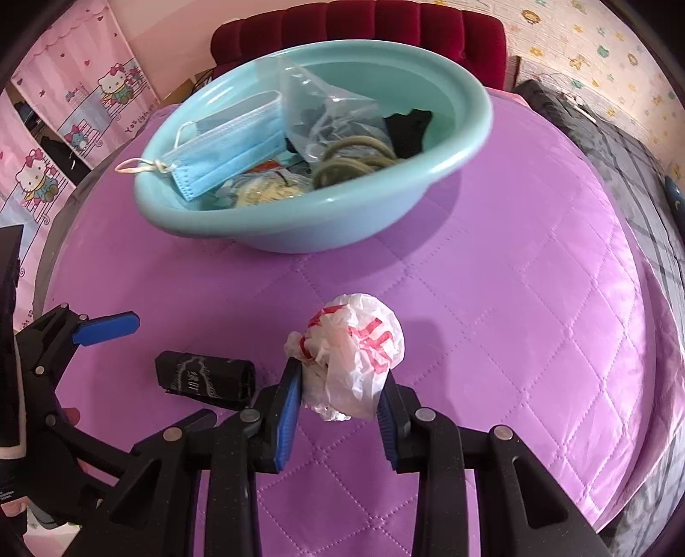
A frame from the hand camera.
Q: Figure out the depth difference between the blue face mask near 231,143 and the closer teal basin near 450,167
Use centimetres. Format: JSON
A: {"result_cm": 5.5}
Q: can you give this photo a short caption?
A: a gripper holds a crumpled white and red plastic wrapper over a purple quilted surface, near a basin of odds and ends.
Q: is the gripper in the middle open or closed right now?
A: partly open, closed around a crumpled wrapper
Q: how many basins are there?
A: just one
